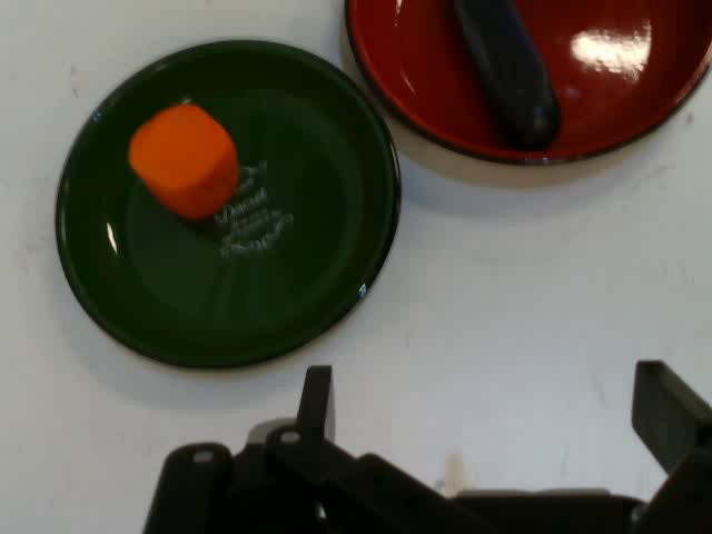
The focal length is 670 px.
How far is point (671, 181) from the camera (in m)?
0.435
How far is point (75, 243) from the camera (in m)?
0.440
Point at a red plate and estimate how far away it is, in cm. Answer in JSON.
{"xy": [626, 60], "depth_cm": 45.9}
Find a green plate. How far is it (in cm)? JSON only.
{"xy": [230, 289], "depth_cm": 44.3}
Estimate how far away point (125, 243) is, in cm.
45.9
